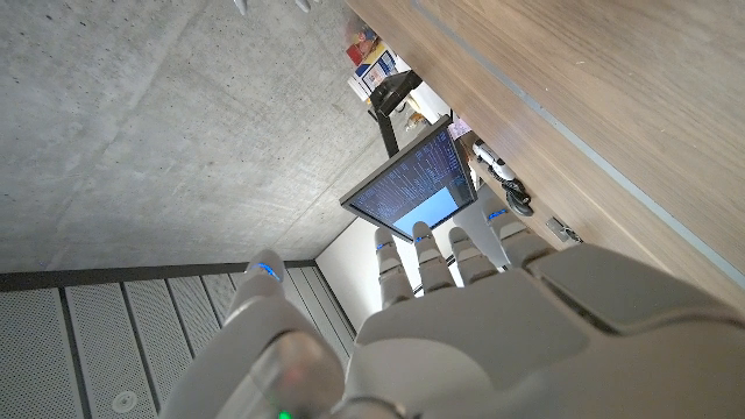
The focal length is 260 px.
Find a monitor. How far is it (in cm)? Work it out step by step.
Position in the image: (417, 190)
Endpoints: (377, 224), (463, 153)
Span in pixels = sqrt((463 - 377)**2 + (224 - 153)**2) = 112 px
Actual span ~ 36.6 cm
Distance from the camera = focal length * actual span / span in pixels = 260 * 36.6 / 112 = 85.0 cm
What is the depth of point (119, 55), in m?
0.754
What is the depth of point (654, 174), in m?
0.247
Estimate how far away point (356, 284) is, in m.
2.594
